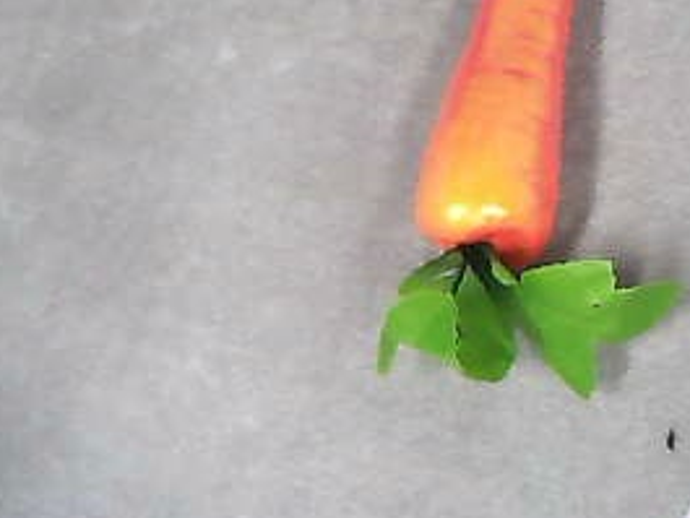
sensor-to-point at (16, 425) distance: 385 millimeters
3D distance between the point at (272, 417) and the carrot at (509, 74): 126 millimeters
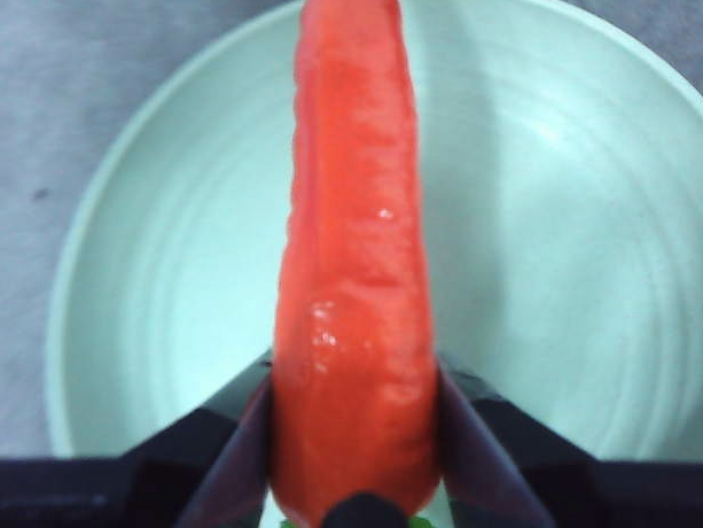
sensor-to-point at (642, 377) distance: 142 millimeters
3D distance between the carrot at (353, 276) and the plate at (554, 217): 83 millimeters
